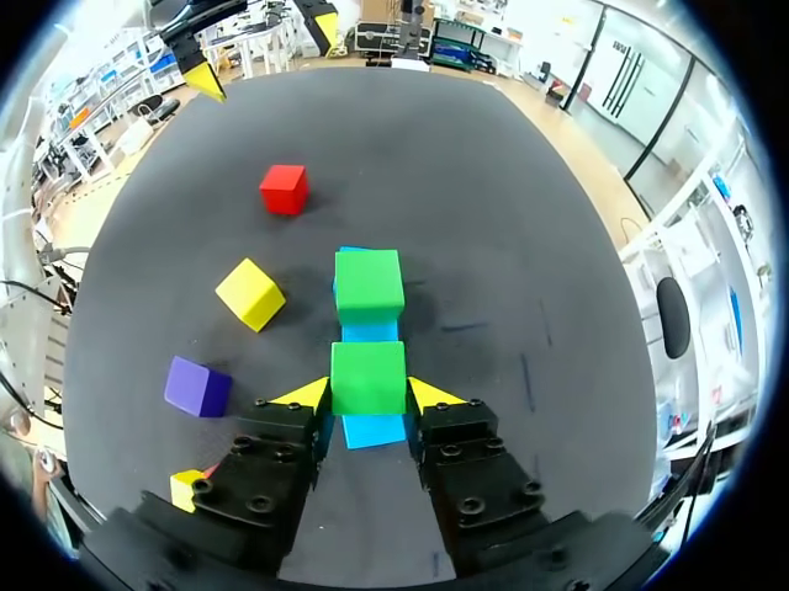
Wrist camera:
### Using a heat-style depth colormap where near is light and far is dark, would the red plastic cube at column 284, row 187 or the purple cube at column 195, row 388 be the darker patch? Answer the red plastic cube at column 284, row 187 or the purple cube at column 195, row 388. Answer in JSON.
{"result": "the red plastic cube"}

### After rotating the photo 90 degrees counterclockwise, is the yellow cube at column 248, row 289 lower or higher than the green cube at column 367, row 369? Answer in JSON.
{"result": "lower"}

### Suppose a hand passes sideways just in front of the lens, blocking the purple cube at column 195, row 388 later than the green cube at column 367, row 369. From which side, right or left, did it enter? Answer in JSON.
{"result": "right"}

### After a quarter turn clockwise of the image, which of the purple cube at column 195, row 388 or the yellow cube at column 248, row 289 lies closer to the left edge? Answer in JSON.
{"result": "the purple cube"}

### Printing this photo line by line beginning at the top, would the yellow cube at column 248, row 289 start printing earlier than the red plastic cube at column 284, row 187? Answer in JSON.
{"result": "no"}

